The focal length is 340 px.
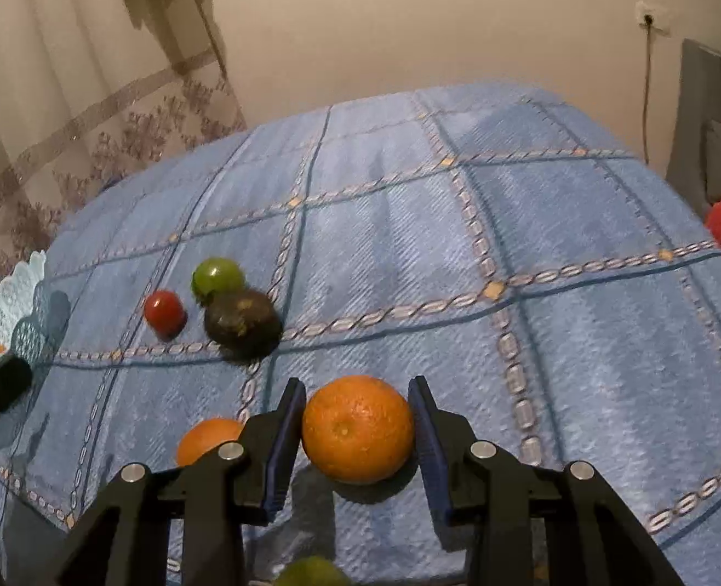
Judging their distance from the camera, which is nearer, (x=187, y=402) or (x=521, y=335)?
(x=521, y=335)

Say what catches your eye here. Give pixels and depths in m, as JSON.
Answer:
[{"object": "large round orange", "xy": [358, 427], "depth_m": 0.098}, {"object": "blue checked tabletop", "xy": [551, 245], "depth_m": 0.169}]

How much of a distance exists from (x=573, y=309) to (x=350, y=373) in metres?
0.112

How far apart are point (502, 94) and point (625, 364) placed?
0.373 metres

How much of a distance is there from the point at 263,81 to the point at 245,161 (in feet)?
2.705

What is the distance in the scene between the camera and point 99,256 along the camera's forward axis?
1.002 ft

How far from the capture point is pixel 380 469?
9.7 centimetres

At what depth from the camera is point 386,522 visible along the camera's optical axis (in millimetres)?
105

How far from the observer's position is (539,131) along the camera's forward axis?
0.851 ft

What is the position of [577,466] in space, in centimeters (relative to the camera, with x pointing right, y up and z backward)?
(5.6, -4.4, -6.4)

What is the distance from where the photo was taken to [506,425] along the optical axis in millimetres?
118

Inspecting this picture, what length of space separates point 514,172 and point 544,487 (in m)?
0.220

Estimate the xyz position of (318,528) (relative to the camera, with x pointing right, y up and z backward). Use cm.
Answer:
(-1.6, -9.3, -10.9)

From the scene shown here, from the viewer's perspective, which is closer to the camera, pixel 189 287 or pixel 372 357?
pixel 372 357

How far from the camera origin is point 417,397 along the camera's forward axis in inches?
4.25

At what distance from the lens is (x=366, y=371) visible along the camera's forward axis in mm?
153

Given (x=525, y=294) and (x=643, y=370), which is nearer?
(x=643, y=370)

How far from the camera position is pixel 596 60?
722mm
